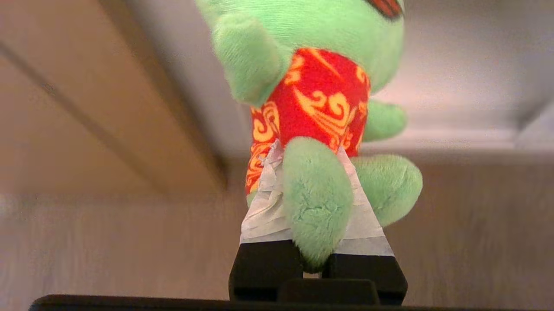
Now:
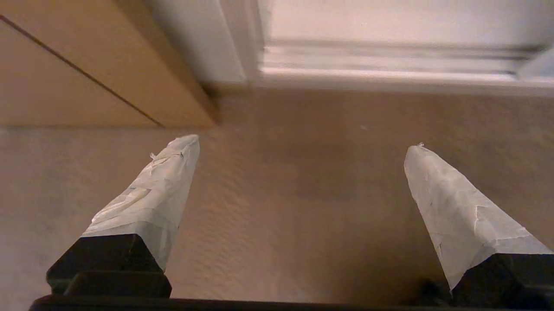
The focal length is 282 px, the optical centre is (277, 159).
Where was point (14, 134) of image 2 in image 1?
[23, 209]
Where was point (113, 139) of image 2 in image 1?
[118, 212]
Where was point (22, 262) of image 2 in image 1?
out of view
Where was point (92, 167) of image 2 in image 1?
[92, 242]
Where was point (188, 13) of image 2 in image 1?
[200, 87]
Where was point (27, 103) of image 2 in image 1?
[41, 174]
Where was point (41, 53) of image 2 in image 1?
[62, 117]
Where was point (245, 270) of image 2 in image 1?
out of view
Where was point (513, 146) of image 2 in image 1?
[539, 212]
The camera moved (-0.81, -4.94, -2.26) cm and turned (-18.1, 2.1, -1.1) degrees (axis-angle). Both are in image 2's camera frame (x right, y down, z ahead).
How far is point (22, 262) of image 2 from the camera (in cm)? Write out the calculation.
Same point in image 1: out of view, so can't triangulate
Depth by eye ≈ 77.0 cm
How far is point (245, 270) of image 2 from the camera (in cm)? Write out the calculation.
Same point in image 1: out of view, so can't triangulate
Depth by eye ≈ 74.5 cm
